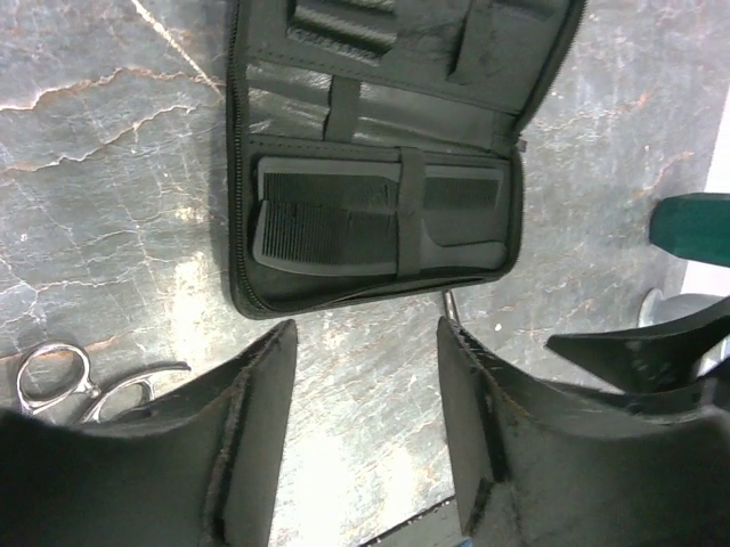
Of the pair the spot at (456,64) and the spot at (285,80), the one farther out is the spot at (456,64).
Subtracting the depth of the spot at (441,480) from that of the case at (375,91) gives -13.6 centimetres.
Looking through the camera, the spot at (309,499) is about 28.2 centimetres away.
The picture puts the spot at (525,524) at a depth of 7.1 centimetres.
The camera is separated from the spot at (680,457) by 3.9 centimetres.
